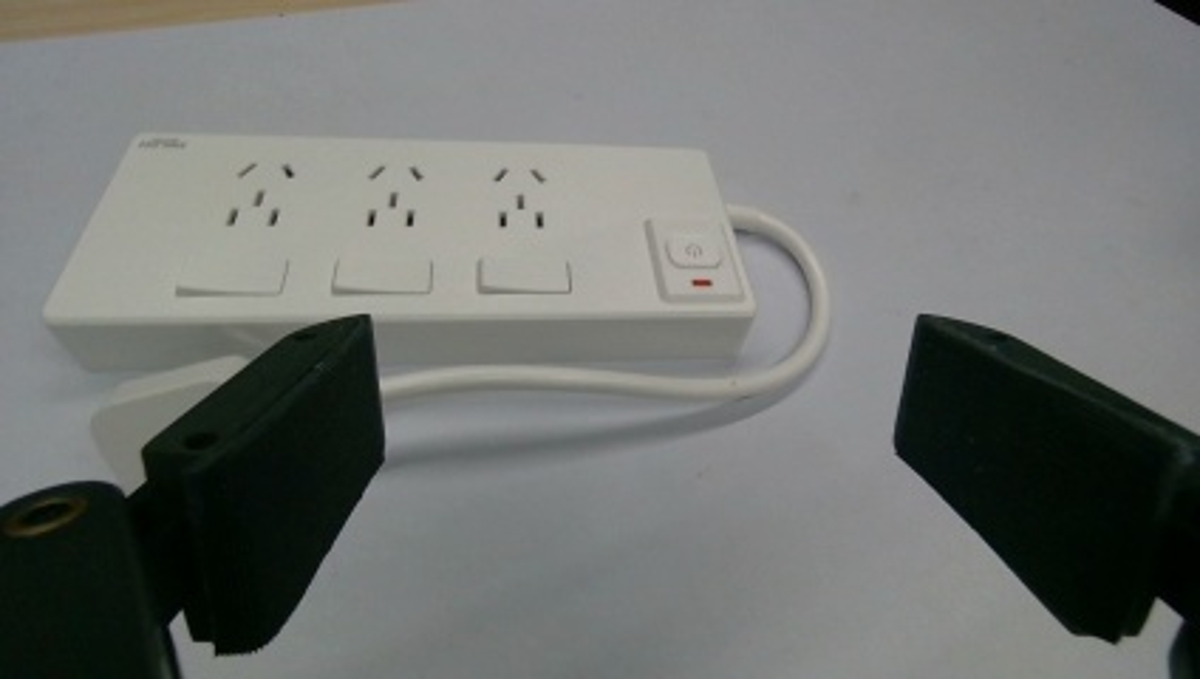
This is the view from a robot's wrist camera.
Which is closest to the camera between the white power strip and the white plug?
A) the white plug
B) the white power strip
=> A
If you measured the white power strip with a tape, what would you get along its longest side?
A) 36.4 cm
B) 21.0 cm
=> B
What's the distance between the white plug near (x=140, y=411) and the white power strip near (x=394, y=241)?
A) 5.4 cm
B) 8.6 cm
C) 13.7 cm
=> B
